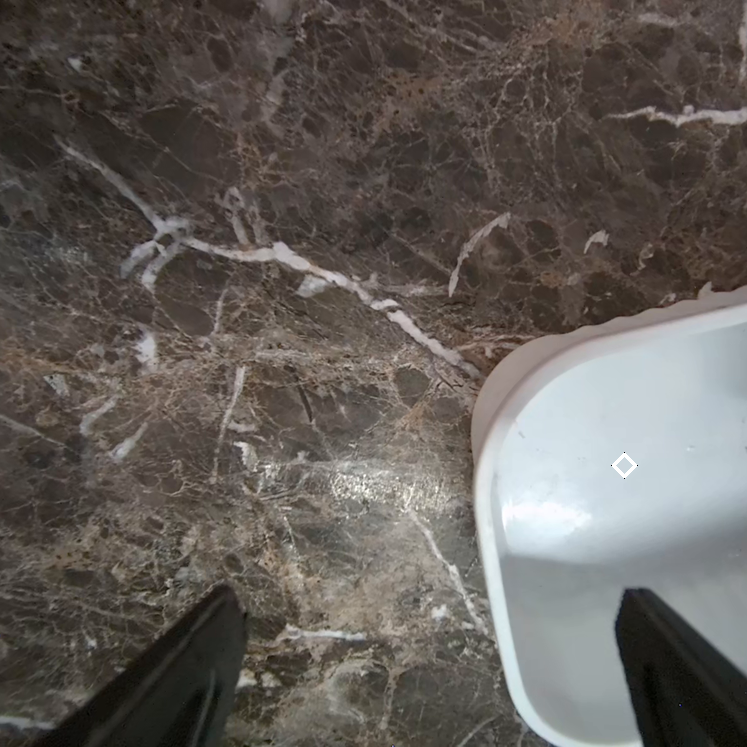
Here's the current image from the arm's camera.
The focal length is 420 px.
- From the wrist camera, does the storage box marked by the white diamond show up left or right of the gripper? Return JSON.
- {"result": "right"}
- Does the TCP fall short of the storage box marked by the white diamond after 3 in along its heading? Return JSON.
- {"result": true}
